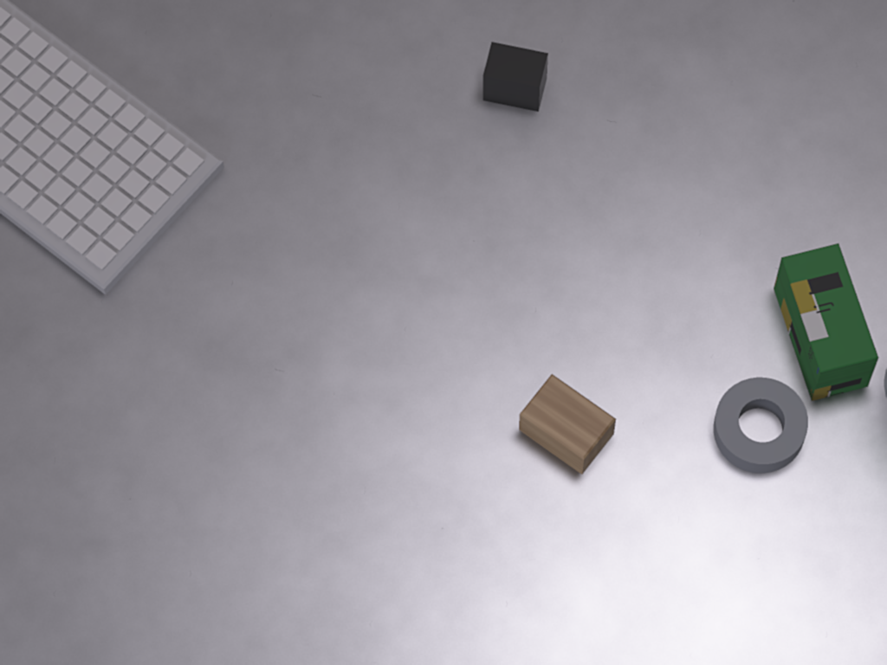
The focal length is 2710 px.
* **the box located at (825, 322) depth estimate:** 187 centimetres
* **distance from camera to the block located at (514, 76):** 196 centimetres
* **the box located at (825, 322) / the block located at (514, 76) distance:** 29 centimetres
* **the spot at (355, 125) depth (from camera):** 199 centimetres
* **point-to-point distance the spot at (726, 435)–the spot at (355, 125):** 36 centimetres
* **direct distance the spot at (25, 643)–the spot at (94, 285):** 27 centimetres
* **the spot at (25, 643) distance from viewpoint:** 185 centimetres
